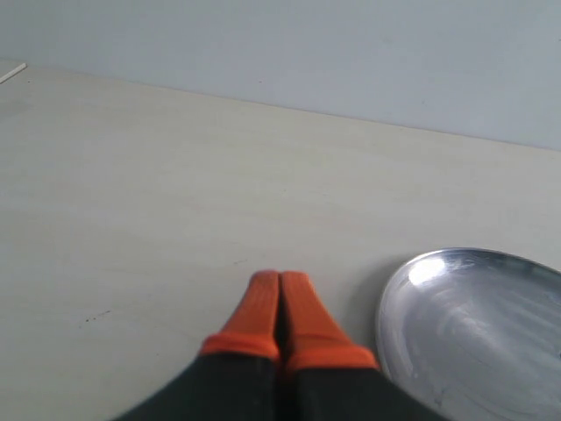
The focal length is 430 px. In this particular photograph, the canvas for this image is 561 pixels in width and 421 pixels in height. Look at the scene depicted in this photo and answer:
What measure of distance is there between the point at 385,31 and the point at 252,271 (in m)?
0.409

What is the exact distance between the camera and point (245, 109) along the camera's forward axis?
641mm

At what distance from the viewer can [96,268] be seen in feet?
1.134

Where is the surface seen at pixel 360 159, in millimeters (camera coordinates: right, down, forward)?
(108, -42, 566)

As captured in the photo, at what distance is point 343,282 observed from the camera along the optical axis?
1.228 ft

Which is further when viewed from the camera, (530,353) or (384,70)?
(384,70)

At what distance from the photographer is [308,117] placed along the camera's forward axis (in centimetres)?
65.3

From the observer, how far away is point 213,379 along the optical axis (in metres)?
0.068

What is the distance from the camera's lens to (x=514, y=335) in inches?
13.93

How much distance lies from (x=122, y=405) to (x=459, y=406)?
218mm

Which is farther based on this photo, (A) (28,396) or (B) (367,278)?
(B) (367,278)

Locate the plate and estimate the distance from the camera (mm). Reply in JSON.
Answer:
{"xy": [473, 333], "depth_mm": 348}

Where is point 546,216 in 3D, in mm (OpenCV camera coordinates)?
(320, 30, 521)

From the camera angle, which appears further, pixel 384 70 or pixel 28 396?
pixel 384 70

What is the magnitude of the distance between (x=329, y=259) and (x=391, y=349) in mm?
102

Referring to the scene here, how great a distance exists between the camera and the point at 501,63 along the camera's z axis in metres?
0.620

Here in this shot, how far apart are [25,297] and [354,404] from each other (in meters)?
0.320

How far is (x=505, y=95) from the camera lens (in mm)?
646
